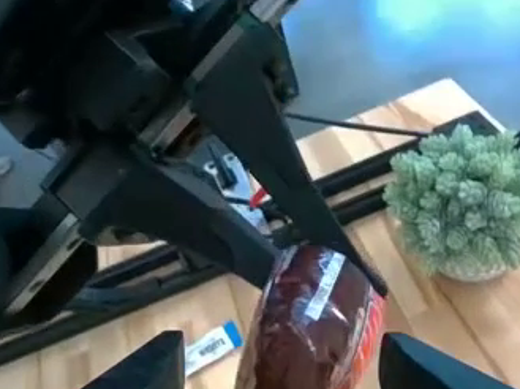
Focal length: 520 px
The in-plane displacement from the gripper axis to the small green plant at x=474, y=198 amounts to 0.182 metres right and 0.038 metres down.
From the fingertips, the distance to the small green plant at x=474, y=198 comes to 0.382 metres.
